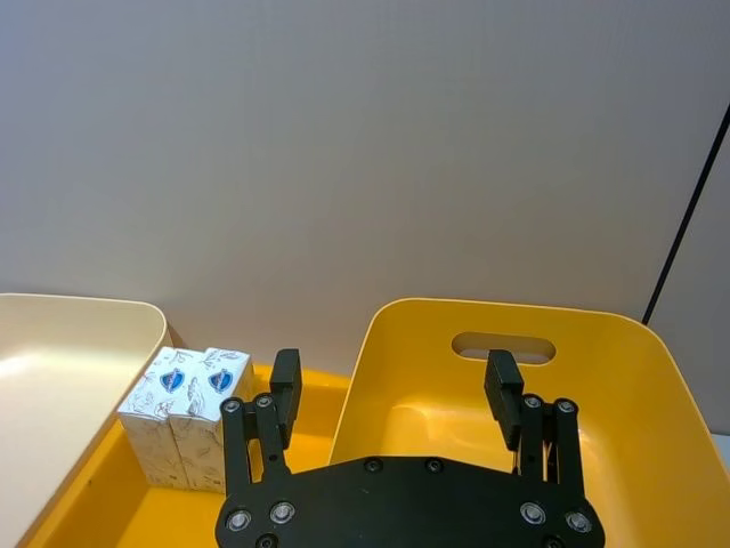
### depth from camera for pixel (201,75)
28.1 cm

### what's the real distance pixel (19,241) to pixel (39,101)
15.9 cm

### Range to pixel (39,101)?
31.6 cm

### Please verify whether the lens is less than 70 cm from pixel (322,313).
Yes

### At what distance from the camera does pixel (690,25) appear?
21.3 cm

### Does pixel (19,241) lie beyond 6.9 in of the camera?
Yes

